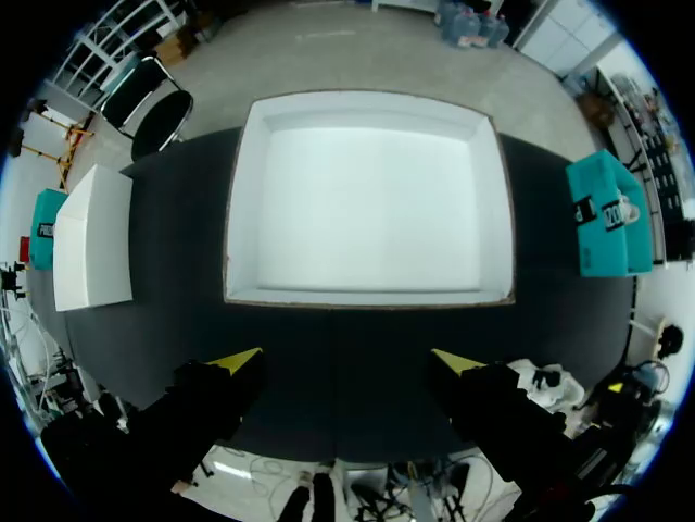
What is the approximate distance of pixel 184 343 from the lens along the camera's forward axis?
1.144 ft

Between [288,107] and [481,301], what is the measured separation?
0.38 metres

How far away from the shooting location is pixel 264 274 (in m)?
0.35

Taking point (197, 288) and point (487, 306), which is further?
point (197, 288)

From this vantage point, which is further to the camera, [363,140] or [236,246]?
[363,140]

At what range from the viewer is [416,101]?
0.25m

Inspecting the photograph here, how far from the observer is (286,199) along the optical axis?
34.7 centimetres

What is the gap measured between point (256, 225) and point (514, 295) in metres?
0.39

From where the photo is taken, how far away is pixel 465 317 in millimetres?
347

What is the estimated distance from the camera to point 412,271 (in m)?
0.35

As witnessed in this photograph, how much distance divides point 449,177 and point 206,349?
0.53m

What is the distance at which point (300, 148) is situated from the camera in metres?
0.35

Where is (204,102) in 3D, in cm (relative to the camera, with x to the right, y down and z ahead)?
(-78.2, -89.6, 82.8)

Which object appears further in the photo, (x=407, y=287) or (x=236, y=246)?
(x=407, y=287)

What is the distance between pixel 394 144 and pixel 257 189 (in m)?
0.24

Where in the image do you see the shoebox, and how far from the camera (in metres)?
(369, 208), 0.347 metres

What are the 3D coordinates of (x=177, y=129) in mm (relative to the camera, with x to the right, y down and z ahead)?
(-698, -560, 618)

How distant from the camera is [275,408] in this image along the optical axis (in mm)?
348
